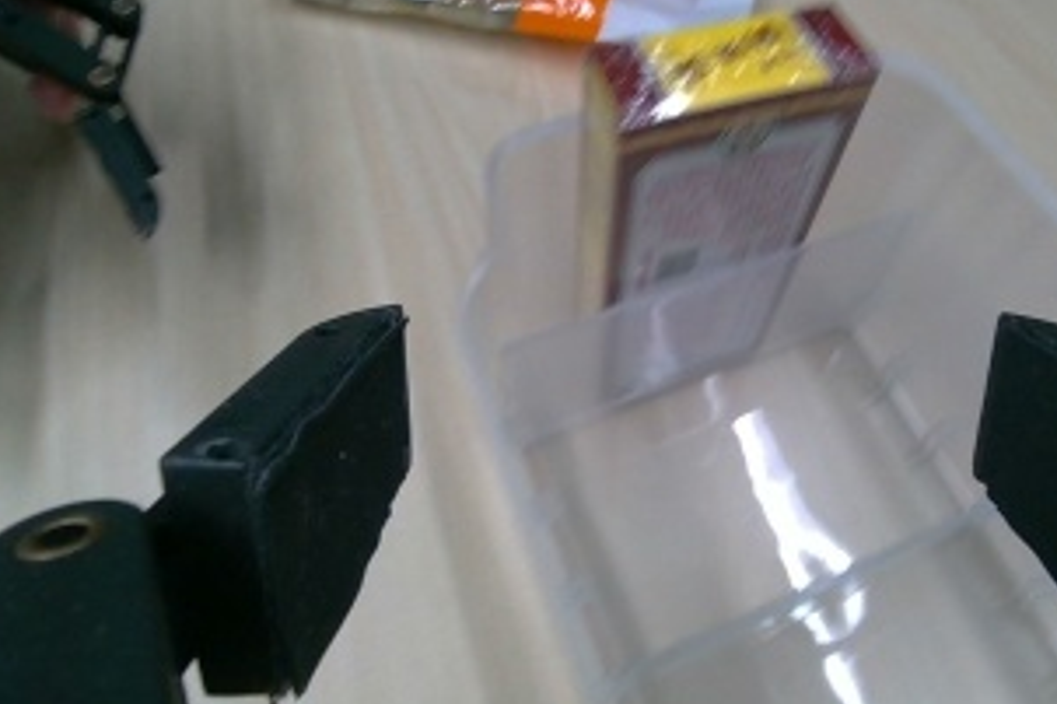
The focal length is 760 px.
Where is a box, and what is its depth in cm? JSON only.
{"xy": [726, 99], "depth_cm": 15.1}
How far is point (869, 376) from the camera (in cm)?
26.3
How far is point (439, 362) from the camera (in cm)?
25.4
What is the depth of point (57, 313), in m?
0.25
